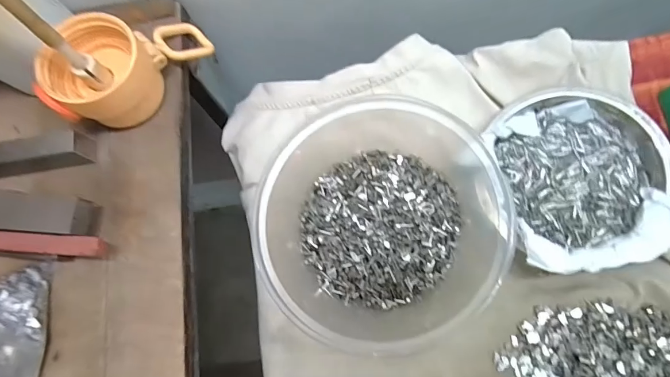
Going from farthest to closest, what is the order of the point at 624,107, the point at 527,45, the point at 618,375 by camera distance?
the point at 527,45, the point at 624,107, the point at 618,375

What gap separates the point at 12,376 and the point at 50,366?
1.9 cm

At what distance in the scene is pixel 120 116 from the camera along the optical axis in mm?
270

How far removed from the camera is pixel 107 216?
0.902 feet

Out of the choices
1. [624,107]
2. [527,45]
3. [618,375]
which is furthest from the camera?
[527,45]

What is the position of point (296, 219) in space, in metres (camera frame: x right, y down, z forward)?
(-0.026, 0.021, 0.263)

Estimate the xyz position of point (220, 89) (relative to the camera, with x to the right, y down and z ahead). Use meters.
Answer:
(-0.107, -0.093, 0.369)

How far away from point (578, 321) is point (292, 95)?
259 millimetres

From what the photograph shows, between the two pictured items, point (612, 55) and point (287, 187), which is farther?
point (612, 55)

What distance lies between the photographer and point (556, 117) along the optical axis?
28.0 centimetres

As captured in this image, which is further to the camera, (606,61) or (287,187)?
(606,61)

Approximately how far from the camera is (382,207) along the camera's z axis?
247 mm

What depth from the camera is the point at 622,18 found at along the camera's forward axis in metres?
0.893

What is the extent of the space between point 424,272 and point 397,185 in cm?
6.0

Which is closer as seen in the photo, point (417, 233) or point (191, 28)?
point (417, 233)

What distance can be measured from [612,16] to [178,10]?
1016 mm

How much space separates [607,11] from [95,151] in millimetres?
1105

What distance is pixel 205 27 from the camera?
540mm

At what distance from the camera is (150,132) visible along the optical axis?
0.948 ft

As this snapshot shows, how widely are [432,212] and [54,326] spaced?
26.0 centimetres

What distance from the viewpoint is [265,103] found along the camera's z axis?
0.317m

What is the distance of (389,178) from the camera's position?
257 mm

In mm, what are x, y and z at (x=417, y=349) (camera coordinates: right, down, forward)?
(42, 81, 194)
